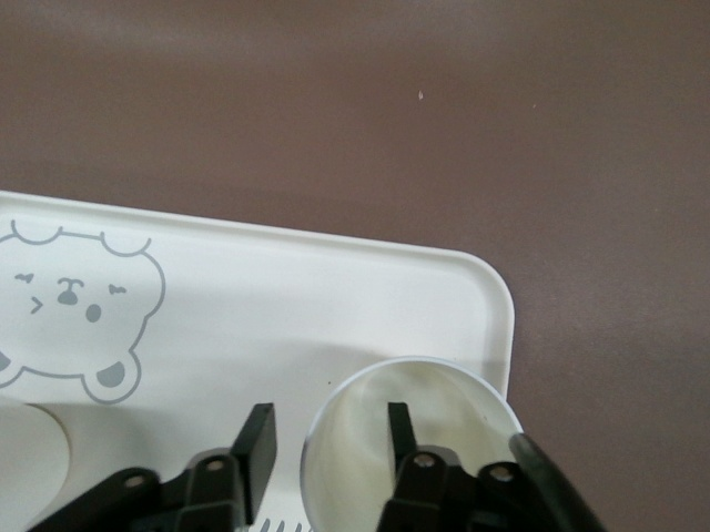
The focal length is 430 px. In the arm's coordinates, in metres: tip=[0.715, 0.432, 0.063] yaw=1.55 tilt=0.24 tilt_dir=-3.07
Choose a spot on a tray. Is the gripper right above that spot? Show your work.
Tray: pixel (151, 324)
Spot straight below the gripper: (336, 405)
Gap right in the image ≈ -0.101 m
Gap up in the image ≈ 0.039 m
Image right, in the arm's axes = (cos(yaw), sin(yaw)) = (cos(1.55), sin(1.55)) = (0.021, 1.000)
Image up, in the arm's axes = (-sin(yaw), cos(yaw)) = (-1.000, 0.021)
Move = gap right × image right + gap up × image up = -0.101 × (0.021, 1.000) + 0.039 × (-1.000, 0.021) = (-0.041, -0.100) m
Goal = tip + move = (0.715, 0.432) + (-0.041, -0.100) = (0.674, 0.332) m
Length of the move = √((-0.041)² + (-0.100)²) = 0.108 m
Lined up (within 0.02 m)? 0.108 ≥ 0.02, so no
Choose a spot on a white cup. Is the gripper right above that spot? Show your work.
White cup: pixel (459, 415)
Spot straight below the gripper: (336, 405)
Gap right in the image ≈ 0.058 m
Gap up in the image ≈ -0.006 m
Image right, in the arm's axes = (cos(yaw), sin(yaw)) = (cos(1.55), sin(1.55)) = (0.021, 1.000)
Image up, in the arm's axes = (-sin(yaw), cos(yaw)) = (-1.000, 0.021)
Move = gap right × image right + gap up × image up = 0.058 × (0.021, 1.000) + (-0.006) × (-1.000, 0.021) = (0.007, 0.058) m
Goal = tip + move = (0.715, 0.432) + (0.007, 0.058) = (0.722, 0.490) m
Length of the move = √(0.007² + 0.058²) = 0.058 m
Lined up (within 0.02 m)? 0.058 ≥ 0.02, so no
